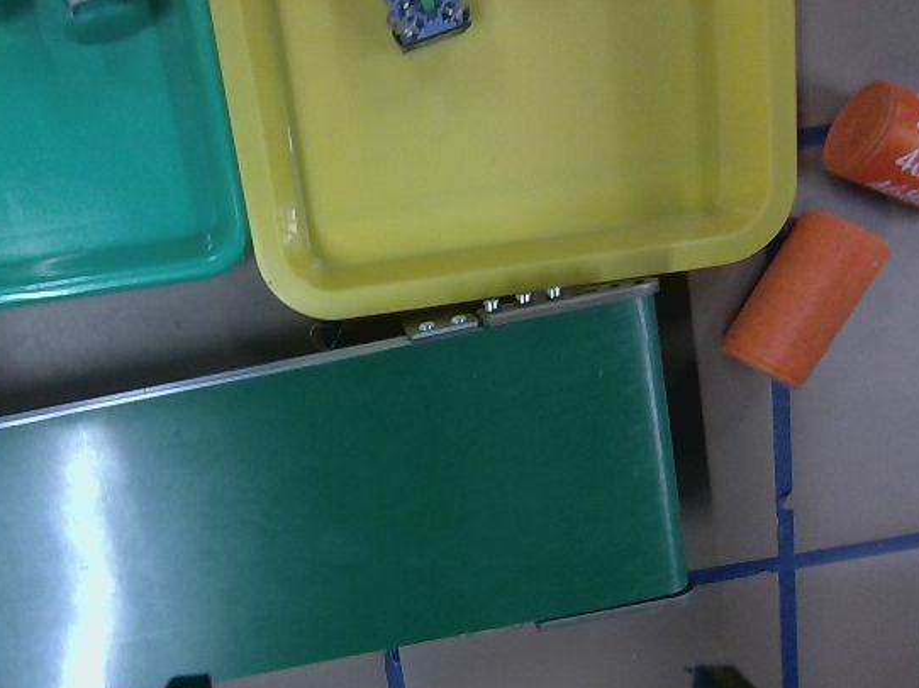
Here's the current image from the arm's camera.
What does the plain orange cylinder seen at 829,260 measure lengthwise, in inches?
3.2 inches
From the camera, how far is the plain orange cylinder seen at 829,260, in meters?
0.394 meters
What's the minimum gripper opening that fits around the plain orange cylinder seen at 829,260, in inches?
1.8 inches
